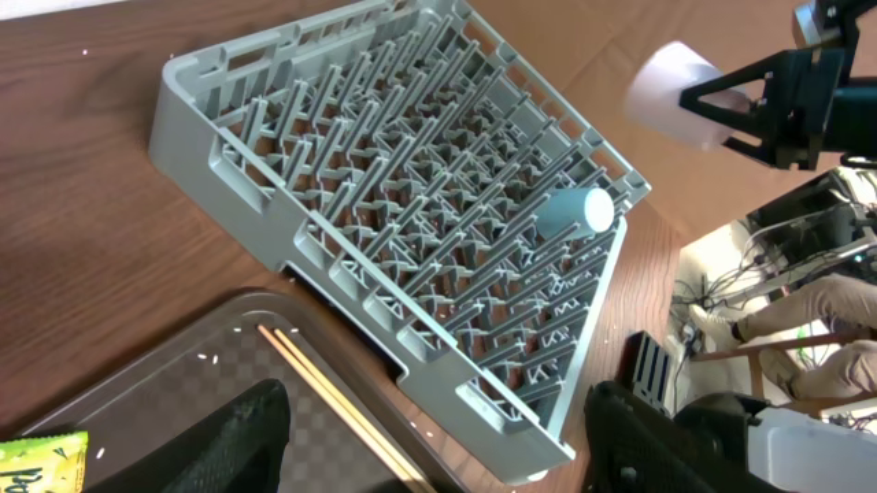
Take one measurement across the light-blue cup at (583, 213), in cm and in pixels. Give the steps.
Actual size ≈ 9.9 cm
Edges: (536, 213), (613, 213)
Apparent size = 613 - 536 = 77 px
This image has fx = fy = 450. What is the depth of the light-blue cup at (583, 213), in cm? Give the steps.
Distance = focal length * actual size / apparent size = 450 * 9.9 / 77 = 57.9 cm
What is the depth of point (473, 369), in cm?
36.1
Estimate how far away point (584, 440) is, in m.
0.51
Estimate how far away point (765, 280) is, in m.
2.54
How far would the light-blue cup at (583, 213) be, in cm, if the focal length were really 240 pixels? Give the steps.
Distance = focal length * actual size / apparent size = 240 * 9.9 / 77 = 30.9 cm
